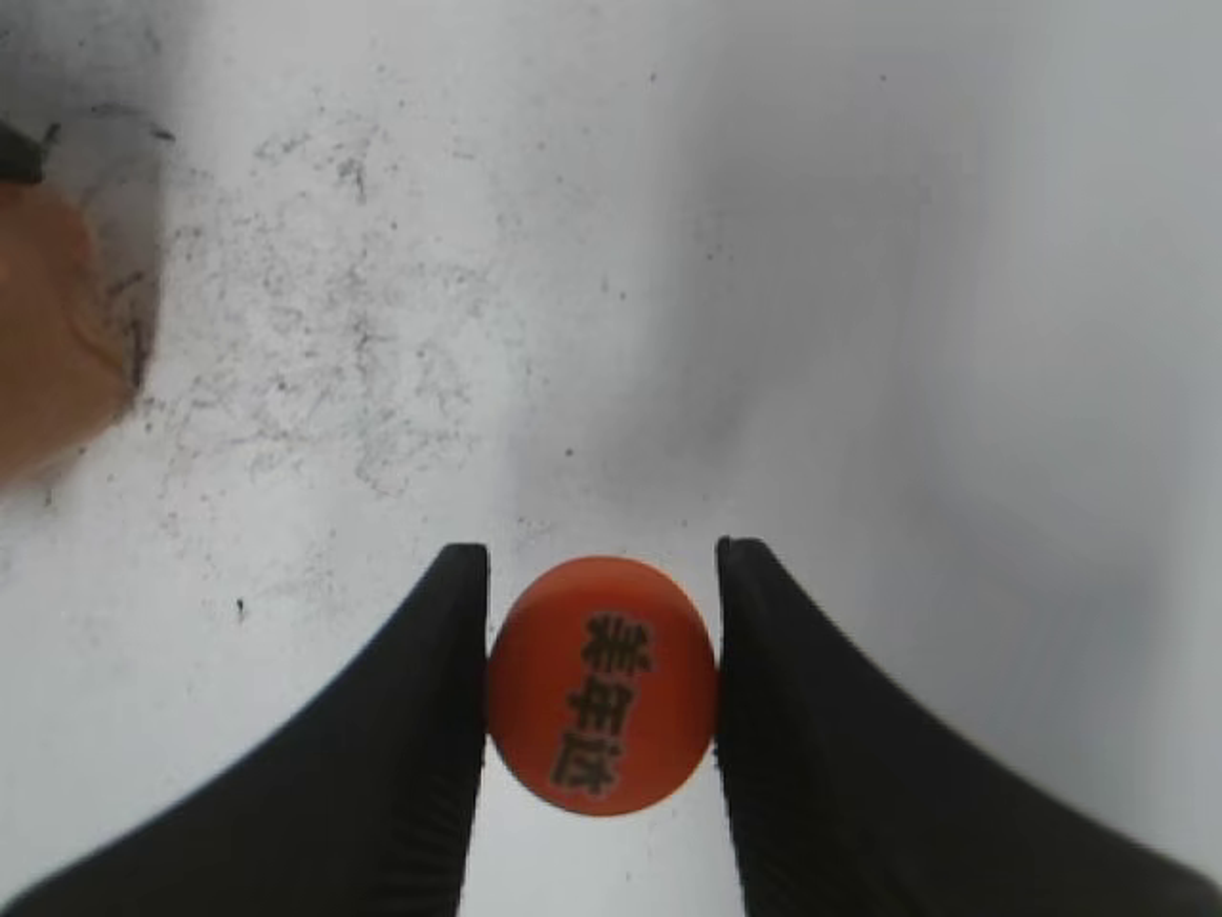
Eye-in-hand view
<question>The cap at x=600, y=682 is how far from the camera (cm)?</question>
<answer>Around 10.4 centimetres.</answer>
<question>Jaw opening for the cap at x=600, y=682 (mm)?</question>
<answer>Looks like 27 millimetres.</answer>
